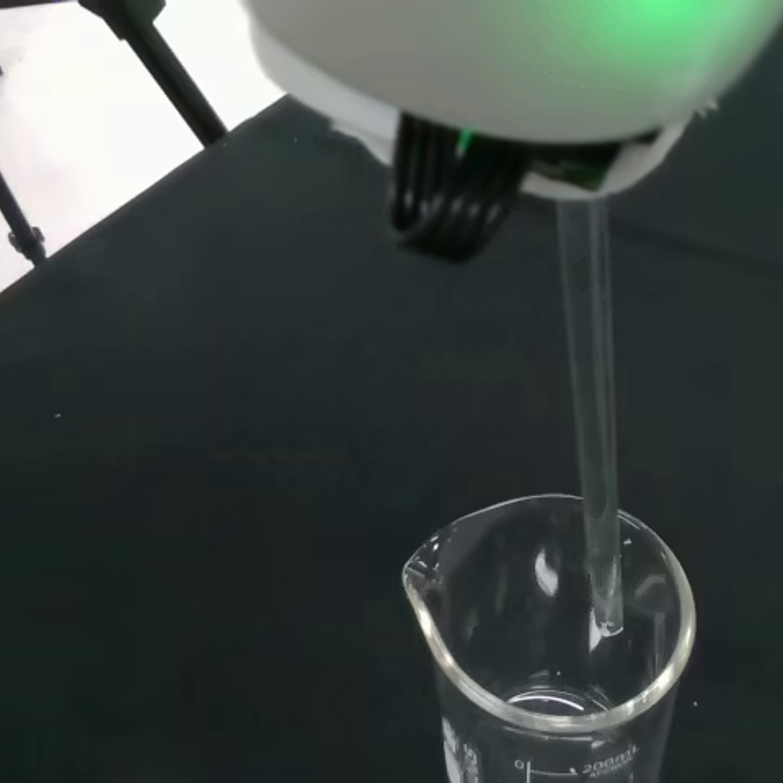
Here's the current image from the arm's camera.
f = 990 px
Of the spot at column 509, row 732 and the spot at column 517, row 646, the spot at column 517, row 646 is lower.
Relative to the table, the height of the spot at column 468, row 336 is 0.0 inches.
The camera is 12.0 inches above the table.
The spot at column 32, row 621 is 0.0 inches above the table.
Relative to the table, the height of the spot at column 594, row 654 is 1.8 inches.
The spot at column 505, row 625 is 2.3 inches above the table.
